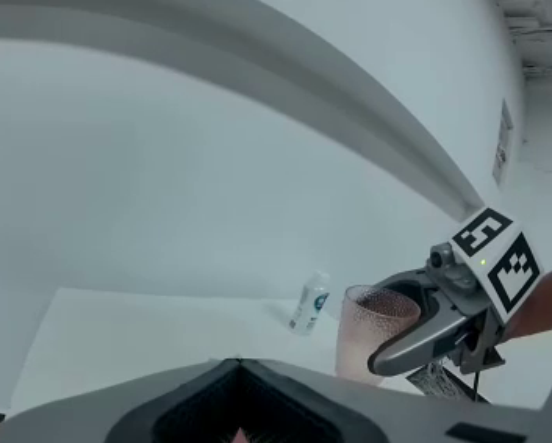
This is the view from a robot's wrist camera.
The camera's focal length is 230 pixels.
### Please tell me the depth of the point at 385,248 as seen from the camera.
106.4 centimetres.

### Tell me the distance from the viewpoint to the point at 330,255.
89.2 centimetres.

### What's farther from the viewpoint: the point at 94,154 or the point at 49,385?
The point at 94,154.

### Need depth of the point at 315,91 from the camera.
70.7 centimetres.

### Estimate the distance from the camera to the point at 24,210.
37.8 centimetres.

